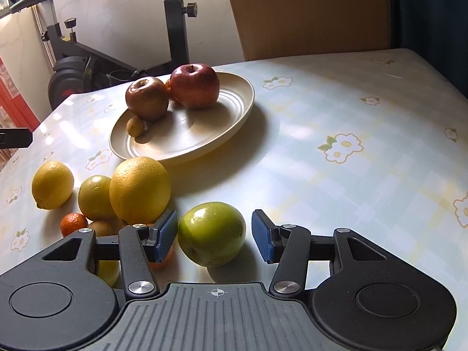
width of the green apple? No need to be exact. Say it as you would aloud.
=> four centimetres
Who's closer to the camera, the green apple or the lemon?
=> the green apple
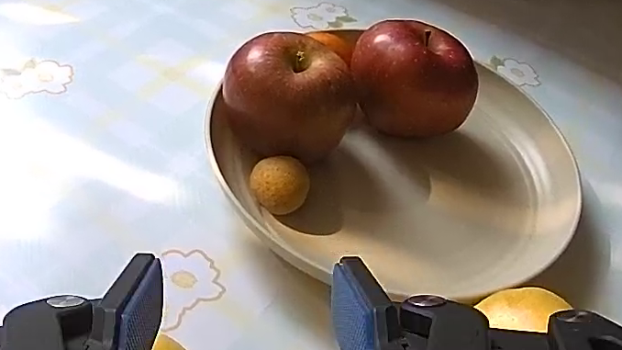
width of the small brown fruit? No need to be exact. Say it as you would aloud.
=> three centimetres
